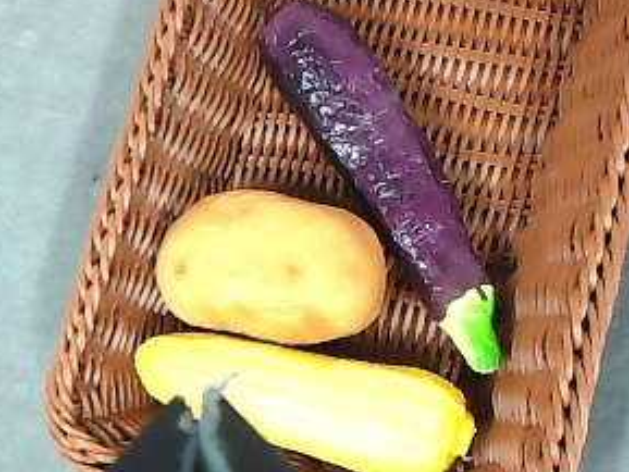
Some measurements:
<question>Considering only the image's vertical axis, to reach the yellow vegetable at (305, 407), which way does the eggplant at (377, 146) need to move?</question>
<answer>Down.</answer>
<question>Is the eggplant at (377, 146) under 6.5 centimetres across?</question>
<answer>Yes.</answer>
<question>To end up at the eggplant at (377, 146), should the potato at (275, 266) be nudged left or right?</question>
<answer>Right.</answer>
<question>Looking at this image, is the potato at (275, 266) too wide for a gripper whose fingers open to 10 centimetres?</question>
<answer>No.</answer>
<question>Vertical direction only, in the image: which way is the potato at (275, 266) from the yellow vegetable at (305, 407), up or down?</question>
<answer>Up.</answer>
